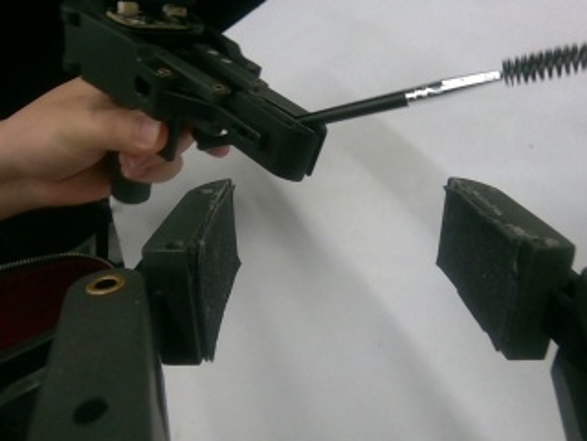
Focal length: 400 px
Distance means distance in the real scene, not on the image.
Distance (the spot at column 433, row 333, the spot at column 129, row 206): 285 mm
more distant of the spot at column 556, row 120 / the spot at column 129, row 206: The spot at column 129, row 206
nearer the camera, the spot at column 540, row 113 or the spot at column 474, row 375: The spot at column 474, row 375
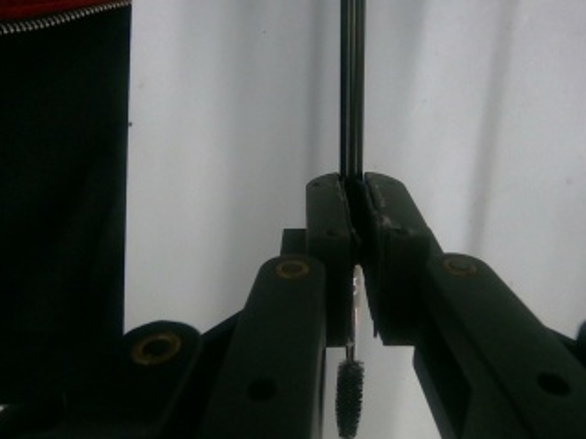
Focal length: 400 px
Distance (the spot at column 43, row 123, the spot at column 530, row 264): 242 mm
